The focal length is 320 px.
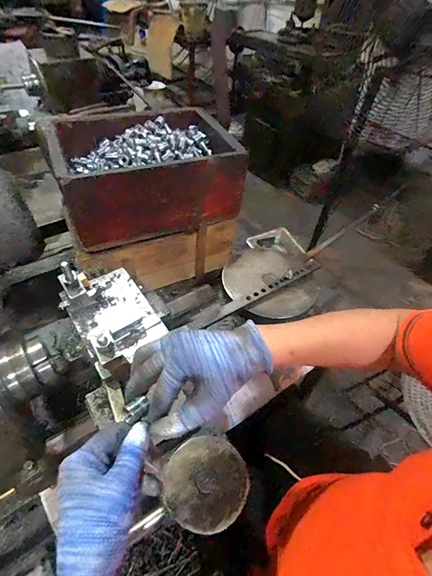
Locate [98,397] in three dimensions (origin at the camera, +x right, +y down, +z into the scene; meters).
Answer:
(-0.172, 0.160, 0.466)

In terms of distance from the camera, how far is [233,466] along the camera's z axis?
39.4cm

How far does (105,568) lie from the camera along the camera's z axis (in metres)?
0.226

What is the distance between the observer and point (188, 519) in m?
0.358

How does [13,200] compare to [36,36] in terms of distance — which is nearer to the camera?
[13,200]

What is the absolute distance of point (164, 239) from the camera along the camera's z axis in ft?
2.269

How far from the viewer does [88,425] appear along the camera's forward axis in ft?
1.567

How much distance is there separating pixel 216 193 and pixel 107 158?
227 mm

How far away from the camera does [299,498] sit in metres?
0.487

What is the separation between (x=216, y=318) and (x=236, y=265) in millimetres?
141

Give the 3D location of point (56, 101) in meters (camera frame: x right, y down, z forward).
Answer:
(-0.560, -0.654, 1.119)

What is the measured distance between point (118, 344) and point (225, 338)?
0.214 m

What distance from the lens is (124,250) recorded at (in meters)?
0.668

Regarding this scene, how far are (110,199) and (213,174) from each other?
8.02 inches

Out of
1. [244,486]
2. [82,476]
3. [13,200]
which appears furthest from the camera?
[13,200]

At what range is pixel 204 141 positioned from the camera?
2.325 ft

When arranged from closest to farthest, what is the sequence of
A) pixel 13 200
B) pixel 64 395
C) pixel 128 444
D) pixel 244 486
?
pixel 128 444 < pixel 244 486 < pixel 64 395 < pixel 13 200

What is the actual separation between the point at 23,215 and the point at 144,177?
0.236 m

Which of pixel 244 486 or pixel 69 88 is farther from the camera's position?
pixel 69 88

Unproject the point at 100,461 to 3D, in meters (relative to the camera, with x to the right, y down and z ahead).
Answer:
(-0.097, 0.146, 0.268)

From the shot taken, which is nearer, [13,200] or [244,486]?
[244,486]

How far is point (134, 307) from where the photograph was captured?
1.676ft

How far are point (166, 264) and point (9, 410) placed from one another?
1.349 feet
